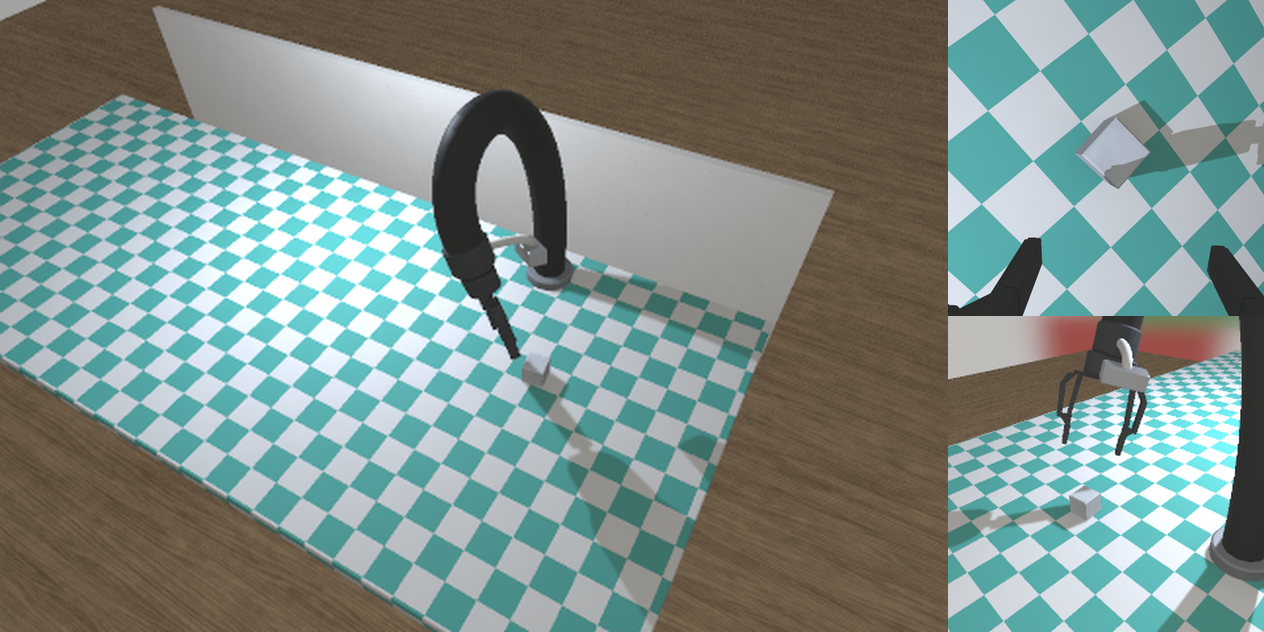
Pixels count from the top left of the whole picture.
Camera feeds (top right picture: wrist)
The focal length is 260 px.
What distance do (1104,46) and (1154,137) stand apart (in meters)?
0.09

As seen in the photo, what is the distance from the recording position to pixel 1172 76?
0.784 feet

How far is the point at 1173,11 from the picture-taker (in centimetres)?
23.5

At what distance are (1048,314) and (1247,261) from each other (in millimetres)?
205

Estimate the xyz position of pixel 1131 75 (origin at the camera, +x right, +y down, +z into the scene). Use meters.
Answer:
(0.022, -0.071, 0.229)

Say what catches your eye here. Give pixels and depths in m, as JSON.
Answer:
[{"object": "cube", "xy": [1113, 151], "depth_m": 0.190}]

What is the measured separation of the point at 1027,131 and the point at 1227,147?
18.9 cm

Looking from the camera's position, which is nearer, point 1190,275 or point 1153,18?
point 1153,18

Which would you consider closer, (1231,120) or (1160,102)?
(1160,102)

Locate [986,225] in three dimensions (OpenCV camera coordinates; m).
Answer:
(-0.094, 0.053, 0.205)

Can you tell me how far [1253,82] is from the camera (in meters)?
0.26

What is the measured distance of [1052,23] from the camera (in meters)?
0.21

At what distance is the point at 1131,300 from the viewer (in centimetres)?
24.3

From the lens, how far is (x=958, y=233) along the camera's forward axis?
20.0 cm

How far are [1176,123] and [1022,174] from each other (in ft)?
0.47

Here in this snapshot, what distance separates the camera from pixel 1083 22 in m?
0.21

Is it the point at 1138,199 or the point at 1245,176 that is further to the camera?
the point at 1245,176

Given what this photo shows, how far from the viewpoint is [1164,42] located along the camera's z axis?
0.770ft
